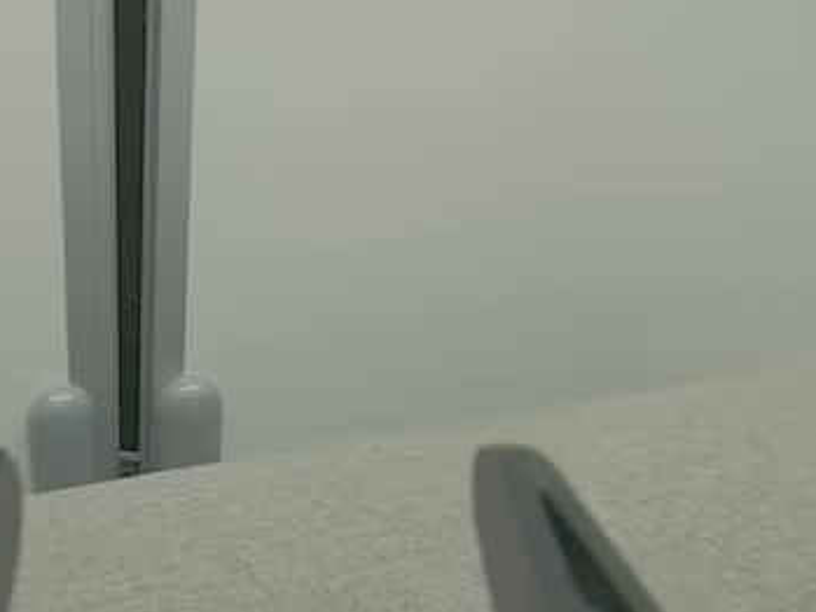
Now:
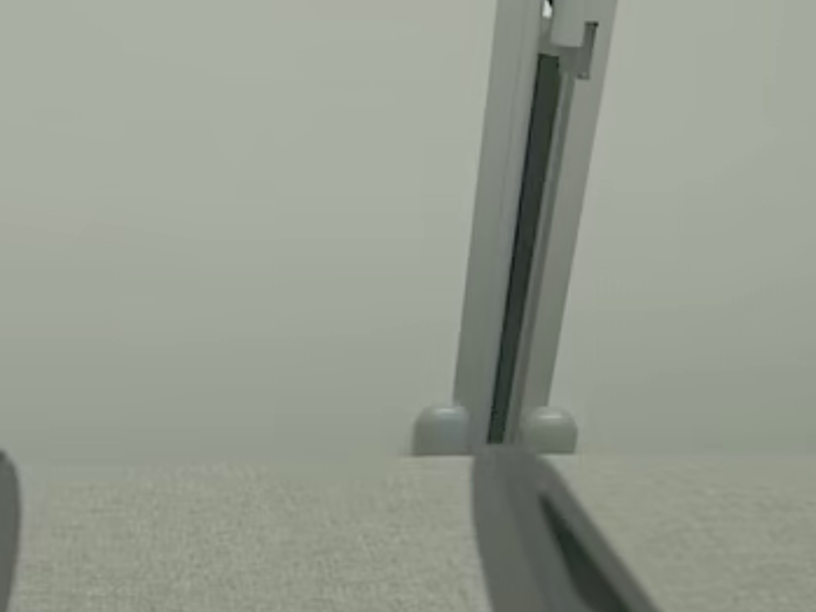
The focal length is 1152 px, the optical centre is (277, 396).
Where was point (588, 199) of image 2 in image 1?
[197, 123]
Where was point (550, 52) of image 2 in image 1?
out of view
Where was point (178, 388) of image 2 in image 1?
out of view
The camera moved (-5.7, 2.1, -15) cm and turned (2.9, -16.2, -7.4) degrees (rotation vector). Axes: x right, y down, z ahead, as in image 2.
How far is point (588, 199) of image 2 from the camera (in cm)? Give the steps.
In image 1: (197, 123)
Lens distortion: small
Corrected for the turn = (197, 123) rotated by (-2.9, 16.2, 7.4) degrees = (558, 191)
Shift in x = 558 − 588 = -30 px
Pixels from centre = 558 − 277 = 281 px
Depth = (focal length × move right − pixels from centre × move ahead) ÷ shift = (1152 × (-5.7) − 281 × (-15)) ÷ (-30) = (-6566.4 − (-4215)) ÷ (-30) = -2351.4 ÷ (-30) = 78.4 cm
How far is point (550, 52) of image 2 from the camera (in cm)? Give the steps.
In image 1: out of view, so can't triangulate
Estimated depth ≈ 73.8 cm
